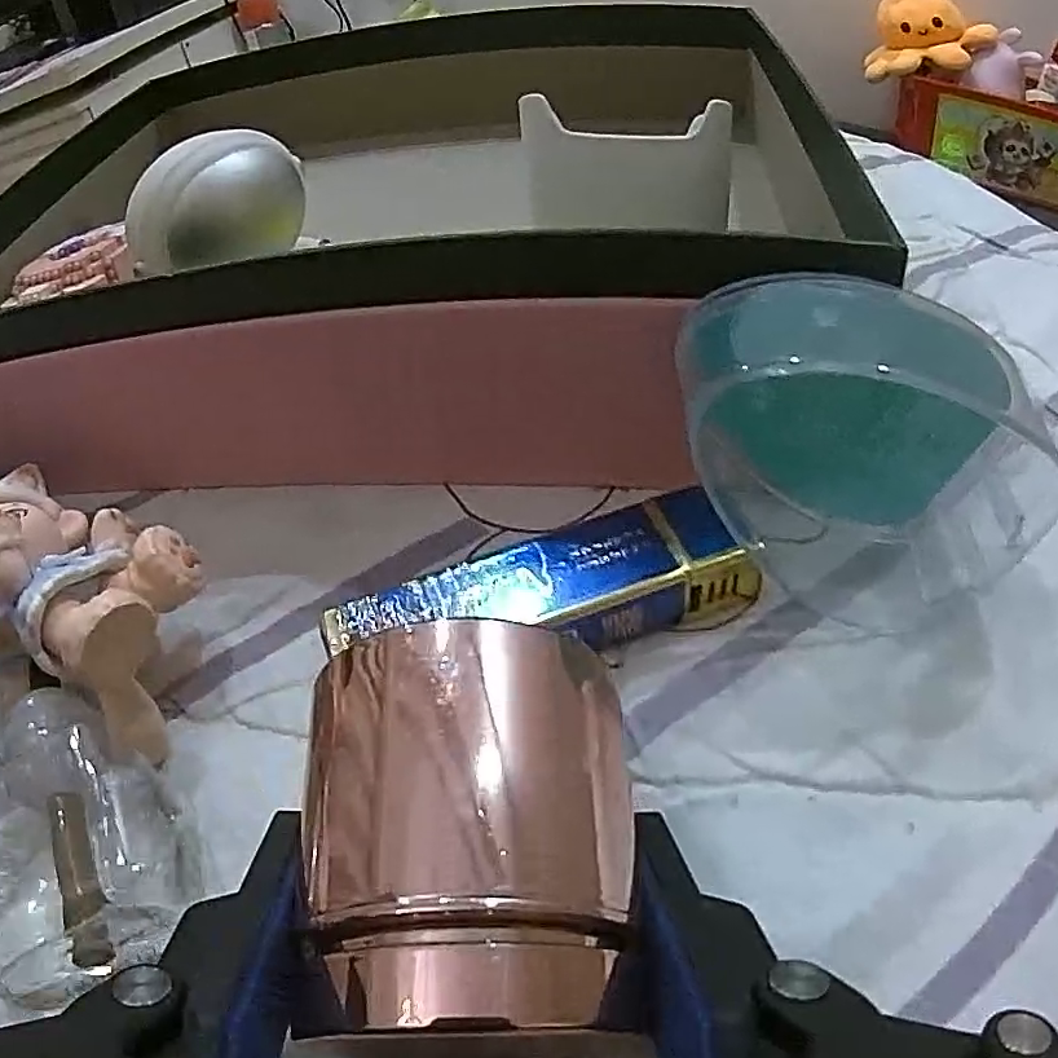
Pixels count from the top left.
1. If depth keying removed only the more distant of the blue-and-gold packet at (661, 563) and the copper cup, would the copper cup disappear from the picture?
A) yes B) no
B
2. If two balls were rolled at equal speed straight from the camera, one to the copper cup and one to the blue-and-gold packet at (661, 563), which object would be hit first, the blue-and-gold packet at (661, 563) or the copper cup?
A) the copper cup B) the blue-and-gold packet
A
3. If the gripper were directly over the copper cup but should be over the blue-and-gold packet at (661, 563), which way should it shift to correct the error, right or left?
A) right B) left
A
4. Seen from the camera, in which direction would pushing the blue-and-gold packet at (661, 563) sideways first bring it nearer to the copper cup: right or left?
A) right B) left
B
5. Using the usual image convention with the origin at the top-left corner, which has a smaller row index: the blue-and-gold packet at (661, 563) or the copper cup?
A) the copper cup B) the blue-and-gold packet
B
